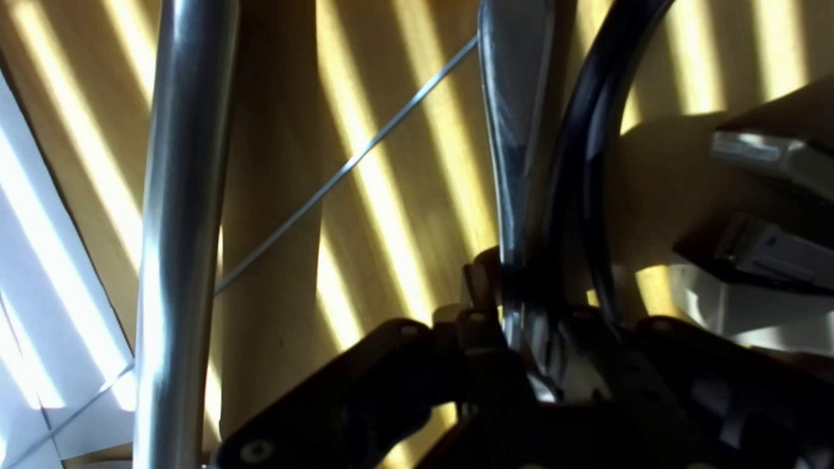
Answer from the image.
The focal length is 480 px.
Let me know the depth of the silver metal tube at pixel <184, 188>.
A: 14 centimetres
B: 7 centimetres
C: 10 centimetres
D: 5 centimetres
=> A
